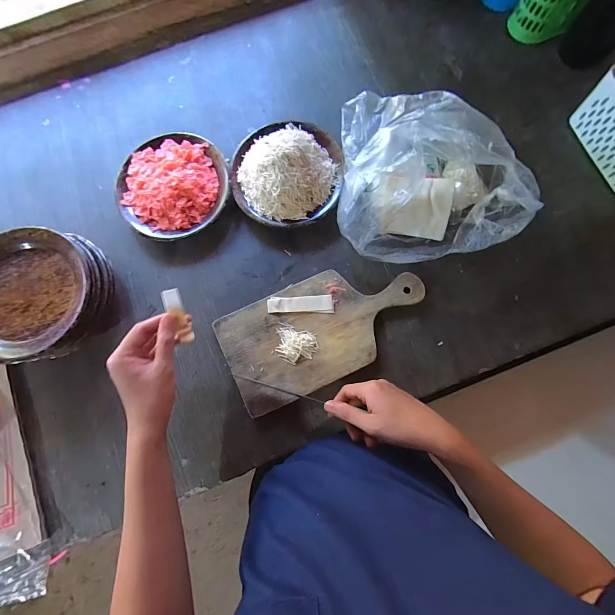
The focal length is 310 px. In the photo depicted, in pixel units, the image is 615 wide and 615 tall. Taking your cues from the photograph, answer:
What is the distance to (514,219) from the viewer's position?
0.447 meters

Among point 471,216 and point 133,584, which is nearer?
point 133,584

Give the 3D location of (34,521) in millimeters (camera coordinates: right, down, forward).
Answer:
(-382, 299, 432)

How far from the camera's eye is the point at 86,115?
56.7 cm

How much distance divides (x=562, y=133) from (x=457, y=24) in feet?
0.976

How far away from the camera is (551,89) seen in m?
0.533

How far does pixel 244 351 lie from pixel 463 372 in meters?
0.332

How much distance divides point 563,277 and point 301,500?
1.708ft

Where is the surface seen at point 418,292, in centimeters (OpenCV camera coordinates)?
(17.0, -2.3, 47.3)

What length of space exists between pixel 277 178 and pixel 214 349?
10.94 inches

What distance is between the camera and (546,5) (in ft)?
1.697

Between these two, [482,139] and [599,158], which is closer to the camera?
[482,139]

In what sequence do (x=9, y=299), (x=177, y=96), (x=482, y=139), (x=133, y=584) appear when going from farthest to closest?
(x=177, y=96) > (x=9, y=299) > (x=482, y=139) > (x=133, y=584)

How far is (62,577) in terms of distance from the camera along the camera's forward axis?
1298 millimetres

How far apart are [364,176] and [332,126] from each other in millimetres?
175

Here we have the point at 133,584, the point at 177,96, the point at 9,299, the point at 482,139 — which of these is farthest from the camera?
the point at 177,96

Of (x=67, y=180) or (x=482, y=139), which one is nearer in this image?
(x=482, y=139)

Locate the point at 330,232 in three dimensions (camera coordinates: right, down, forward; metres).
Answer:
(0.038, -0.123, 0.504)

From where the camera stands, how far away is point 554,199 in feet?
1.681

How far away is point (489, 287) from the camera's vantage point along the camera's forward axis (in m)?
0.493

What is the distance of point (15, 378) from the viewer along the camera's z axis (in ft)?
1.560

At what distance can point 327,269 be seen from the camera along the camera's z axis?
0.499 metres

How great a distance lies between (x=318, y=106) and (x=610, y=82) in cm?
44.3
